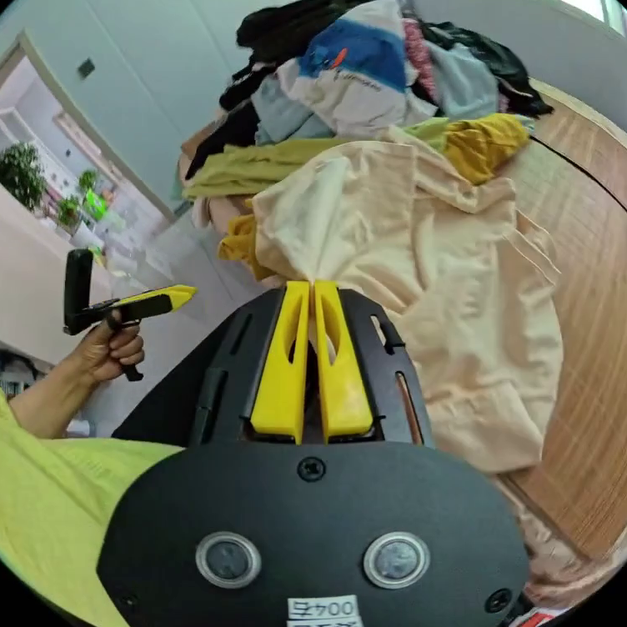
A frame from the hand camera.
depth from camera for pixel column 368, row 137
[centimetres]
42.3 centimetres

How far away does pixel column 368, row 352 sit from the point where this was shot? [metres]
0.081 metres

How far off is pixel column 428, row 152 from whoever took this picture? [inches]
12.0 inches

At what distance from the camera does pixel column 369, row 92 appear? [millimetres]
354 millimetres

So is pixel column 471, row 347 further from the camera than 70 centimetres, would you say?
No

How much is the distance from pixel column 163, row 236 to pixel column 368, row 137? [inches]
76.0 inches

